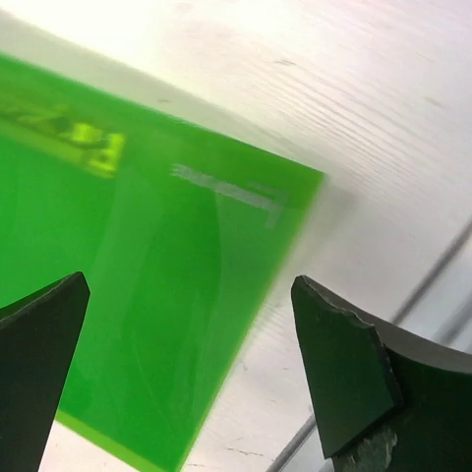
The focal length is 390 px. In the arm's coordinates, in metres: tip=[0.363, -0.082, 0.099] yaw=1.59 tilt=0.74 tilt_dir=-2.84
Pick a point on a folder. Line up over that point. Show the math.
Folder: pixel (87, 246)
Spot straight below the gripper: (230, 245)
Gap right in the image ≈ -0.098 m
Gap up in the image ≈ -0.007 m
Image right, in the arm's axes = (cos(yaw), sin(yaw)) = (cos(1.59), sin(1.59)) = (-0.019, 1.000)
Image up, in the arm's axes = (-sin(yaw), cos(yaw)) = (-1.000, -0.019)
Move = gap right × image right + gap up × image up = -0.098 × (-0.019, 1.000) + (-0.007) × (-1.000, -0.019) = (0.009, -0.098) m
Target = tip + move = (0.363, -0.082) + (0.009, -0.098) = (0.372, -0.180) m
Distance to move = √(0.009² + (-0.098)²) = 0.098 m
Lined up to begin with (within 0.02 m)? 0.098 ≥ 0.02, so no
